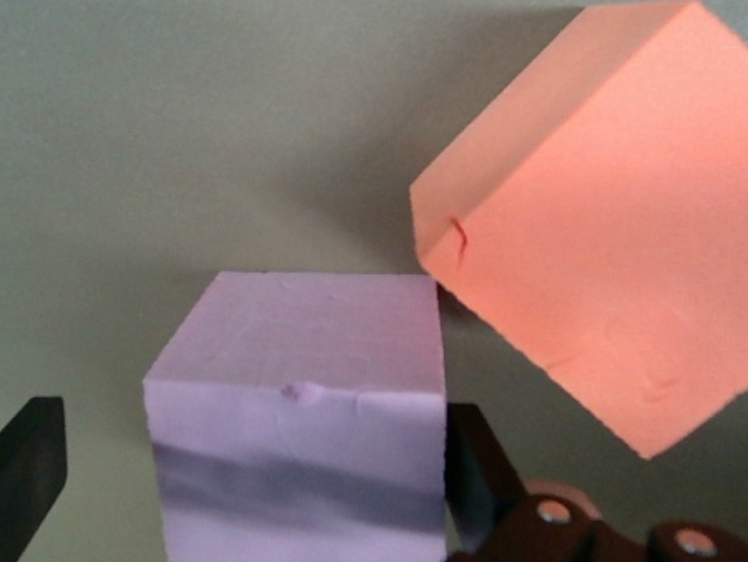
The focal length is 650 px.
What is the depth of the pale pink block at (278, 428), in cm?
13.2
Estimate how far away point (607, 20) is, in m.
0.129
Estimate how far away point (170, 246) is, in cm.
18.9
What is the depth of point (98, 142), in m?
0.184
